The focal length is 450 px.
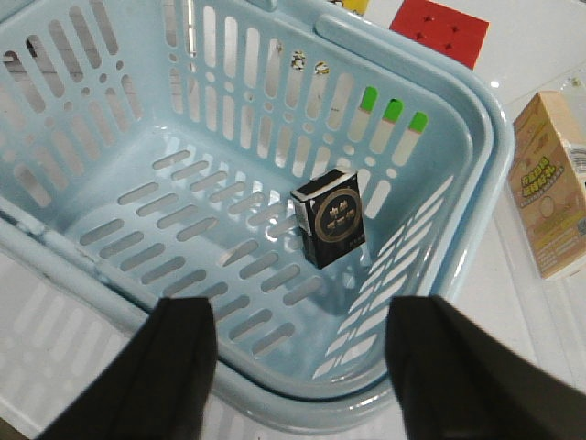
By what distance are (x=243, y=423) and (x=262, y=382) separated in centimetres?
18.8

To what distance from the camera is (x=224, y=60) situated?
14.11 inches

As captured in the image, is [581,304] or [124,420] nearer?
[124,420]

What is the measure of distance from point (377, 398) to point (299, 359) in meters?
0.188

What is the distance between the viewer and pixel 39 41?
1.023ft

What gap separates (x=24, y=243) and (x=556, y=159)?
1.325 feet

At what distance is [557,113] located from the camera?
1.337 ft

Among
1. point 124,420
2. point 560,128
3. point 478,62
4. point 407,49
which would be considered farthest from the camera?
point 478,62

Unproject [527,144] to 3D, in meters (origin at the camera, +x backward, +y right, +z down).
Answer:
(-0.434, 0.227, -0.062)

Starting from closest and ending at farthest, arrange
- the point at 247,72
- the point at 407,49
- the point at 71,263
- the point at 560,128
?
the point at 71,263
the point at 407,49
the point at 247,72
the point at 560,128

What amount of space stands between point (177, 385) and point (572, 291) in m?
0.441

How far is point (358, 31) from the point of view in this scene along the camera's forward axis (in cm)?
28.6

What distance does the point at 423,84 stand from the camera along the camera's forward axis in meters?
0.286

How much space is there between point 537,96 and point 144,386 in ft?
1.463

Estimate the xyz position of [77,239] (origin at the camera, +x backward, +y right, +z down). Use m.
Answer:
(-0.389, -0.182, 0.026)

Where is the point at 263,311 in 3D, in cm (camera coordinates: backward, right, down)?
(-37.4, -2.2, 8.4)

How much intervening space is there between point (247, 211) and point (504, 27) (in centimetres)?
44.3

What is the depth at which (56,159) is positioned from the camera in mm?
365

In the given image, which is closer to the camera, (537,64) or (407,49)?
(407,49)

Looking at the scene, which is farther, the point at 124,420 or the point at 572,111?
the point at 572,111

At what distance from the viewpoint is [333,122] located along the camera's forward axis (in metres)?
0.345

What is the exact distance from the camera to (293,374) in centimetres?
35.2

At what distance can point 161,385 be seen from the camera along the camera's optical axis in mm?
81
